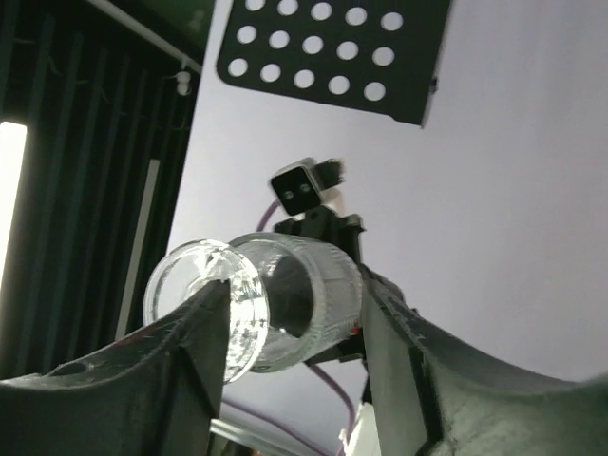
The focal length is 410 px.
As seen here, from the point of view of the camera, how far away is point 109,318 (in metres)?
2.44

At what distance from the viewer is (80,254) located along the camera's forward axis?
6.913ft

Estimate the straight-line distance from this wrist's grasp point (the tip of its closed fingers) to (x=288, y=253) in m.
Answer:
0.07

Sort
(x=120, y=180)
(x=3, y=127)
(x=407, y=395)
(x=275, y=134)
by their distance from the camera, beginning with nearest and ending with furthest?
(x=407, y=395) < (x=275, y=134) < (x=3, y=127) < (x=120, y=180)

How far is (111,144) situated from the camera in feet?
7.01

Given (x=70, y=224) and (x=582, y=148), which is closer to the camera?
(x=582, y=148)

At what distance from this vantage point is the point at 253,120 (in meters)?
0.83

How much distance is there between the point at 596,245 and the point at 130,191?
2248 millimetres

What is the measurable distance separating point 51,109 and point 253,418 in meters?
1.65

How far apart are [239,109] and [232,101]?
0.082 feet

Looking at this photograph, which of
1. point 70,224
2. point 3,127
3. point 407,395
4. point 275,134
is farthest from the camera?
point 70,224

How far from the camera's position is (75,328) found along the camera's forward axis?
7.210 ft

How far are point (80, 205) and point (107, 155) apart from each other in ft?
0.97

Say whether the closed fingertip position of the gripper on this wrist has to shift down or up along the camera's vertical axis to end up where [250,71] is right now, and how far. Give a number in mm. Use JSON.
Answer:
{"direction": "up", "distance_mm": 213}

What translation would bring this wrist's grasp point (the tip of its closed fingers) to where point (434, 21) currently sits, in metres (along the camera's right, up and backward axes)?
(0.154, 0.259, -0.322)

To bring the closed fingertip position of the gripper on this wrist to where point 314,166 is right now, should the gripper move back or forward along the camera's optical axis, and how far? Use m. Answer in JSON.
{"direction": "forward", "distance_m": 0.208}

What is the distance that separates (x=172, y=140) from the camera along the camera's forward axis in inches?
101.85

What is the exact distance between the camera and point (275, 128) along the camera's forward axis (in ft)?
2.67

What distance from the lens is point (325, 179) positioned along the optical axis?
1.180 feet

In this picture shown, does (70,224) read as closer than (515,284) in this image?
No

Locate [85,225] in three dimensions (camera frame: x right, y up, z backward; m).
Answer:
(-1.123, 0.012, -2.099)

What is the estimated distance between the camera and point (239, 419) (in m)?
0.85

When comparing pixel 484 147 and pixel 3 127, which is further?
pixel 3 127

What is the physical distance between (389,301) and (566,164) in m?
0.70

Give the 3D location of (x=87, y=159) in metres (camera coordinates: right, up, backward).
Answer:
(-1.066, 0.340, -2.020)

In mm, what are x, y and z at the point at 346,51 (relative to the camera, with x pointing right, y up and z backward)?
(50, 208, -484)

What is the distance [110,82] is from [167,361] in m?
2.30
